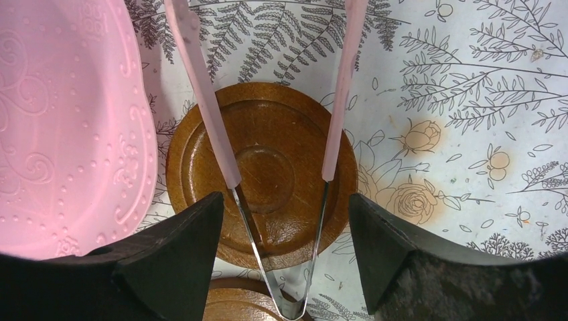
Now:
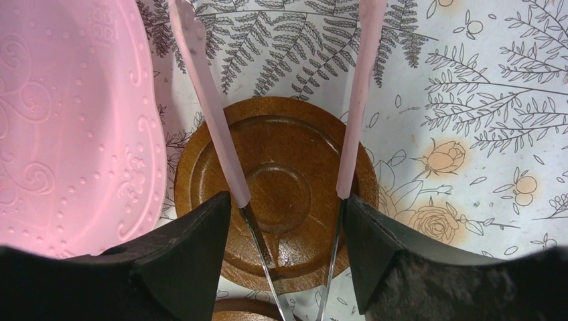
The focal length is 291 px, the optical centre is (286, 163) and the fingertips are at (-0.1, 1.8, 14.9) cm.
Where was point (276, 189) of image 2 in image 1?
[262, 171]
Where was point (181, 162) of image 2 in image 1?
[172, 147]
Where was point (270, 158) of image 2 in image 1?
[254, 141]
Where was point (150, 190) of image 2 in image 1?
[143, 175]
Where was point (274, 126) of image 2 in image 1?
[258, 111]
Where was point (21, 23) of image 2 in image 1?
[16, 20]
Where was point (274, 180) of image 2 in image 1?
[259, 163]
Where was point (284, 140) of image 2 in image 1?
[267, 123]
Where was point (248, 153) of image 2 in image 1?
[233, 137]
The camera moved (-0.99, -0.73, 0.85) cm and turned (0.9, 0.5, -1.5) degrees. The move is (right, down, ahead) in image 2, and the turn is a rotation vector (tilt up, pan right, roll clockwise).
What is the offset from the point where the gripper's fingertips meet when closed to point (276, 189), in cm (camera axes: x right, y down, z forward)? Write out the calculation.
Match in image 1: (262, 171)
Lens distortion: small
With the camera's turn undone = (262, 171) rotated by (-0.9, -0.5, 1.5) degrees = (259, 175)
Disparity in x = 259 - 276 = -17 px
Pixels from centre = 259 - 286 = -27 px
Depth = (focal length * move right - pixels from centre * move ahead) / disparity = (291 * (-0.99) - (-27) * 0.85) / (-17) = (-288.09 - (-22.95)) / (-17) = -265.14 / (-17) = 15.6 cm
Right of the camera = (x - centre x) * depth / focal length = (276 - 286) * 15.6 / 291 = -0.5 cm
Down from the camera = (y - centre y) * depth / focal length = (189 - 163) * 15.6 / 291 = 1.4 cm
Offset = (right, down, depth) - fingertips = (-0.5, 1.4, 15.6) - (-0.1, 1.8, 14.9) = (-0.4, -0.4, 0.7) cm
Between the fingers? maybe
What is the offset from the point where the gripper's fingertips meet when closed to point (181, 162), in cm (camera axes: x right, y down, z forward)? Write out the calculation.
Match in image 1: (172, 147)
Lens distortion: small, but the parallax is too slight for a reliable depth
Depth by eye: about 15.5 cm
Right of the camera = (x - centre x) * depth / focal length = (181 - 286) * 15.5 / 291 = -5.6 cm
Down from the camera = (y - centre y) * depth / focal length = (162 - 163) * 15.5 / 291 = -0.1 cm
Offset = (right, down, depth) - fingertips = (-5.6, -0.1, 15.5) - (-0.1, 1.8, 14.9) = (-5.5, -1.9, 0.6) cm
Between the fingers? no
